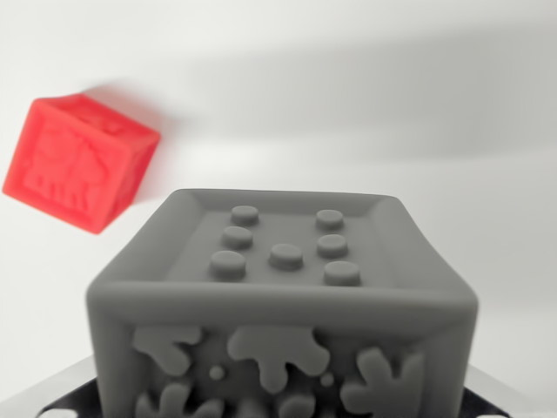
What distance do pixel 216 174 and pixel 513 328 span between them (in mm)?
231

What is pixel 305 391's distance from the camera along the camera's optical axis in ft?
0.246

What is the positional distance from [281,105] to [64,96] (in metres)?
0.123

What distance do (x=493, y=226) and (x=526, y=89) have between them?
0.086 metres

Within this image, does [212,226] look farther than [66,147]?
No

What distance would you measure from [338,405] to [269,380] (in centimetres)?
1.3

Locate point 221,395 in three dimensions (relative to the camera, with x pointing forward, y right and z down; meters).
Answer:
(0.076, -0.011, 0.032)

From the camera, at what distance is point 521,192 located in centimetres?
28.1

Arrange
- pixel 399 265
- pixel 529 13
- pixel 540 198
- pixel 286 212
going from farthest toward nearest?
pixel 540 198 → pixel 529 13 → pixel 286 212 → pixel 399 265

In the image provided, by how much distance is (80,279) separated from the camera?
303mm

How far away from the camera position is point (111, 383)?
0.075 m

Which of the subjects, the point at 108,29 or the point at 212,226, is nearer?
the point at 212,226

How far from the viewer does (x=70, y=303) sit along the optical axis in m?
0.309

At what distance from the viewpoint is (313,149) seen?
27.5 centimetres

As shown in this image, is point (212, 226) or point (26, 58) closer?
point (212, 226)

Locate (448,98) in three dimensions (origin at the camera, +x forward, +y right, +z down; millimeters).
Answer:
(265, 97, -67)

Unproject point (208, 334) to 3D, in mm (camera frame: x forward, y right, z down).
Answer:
(71, -12, 20)

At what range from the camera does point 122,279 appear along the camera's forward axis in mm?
71

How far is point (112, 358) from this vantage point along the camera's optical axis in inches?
2.85

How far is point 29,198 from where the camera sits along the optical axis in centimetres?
23.6

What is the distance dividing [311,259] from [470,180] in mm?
228

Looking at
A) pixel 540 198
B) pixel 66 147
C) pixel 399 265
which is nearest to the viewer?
pixel 399 265

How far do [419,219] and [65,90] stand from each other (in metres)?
0.233
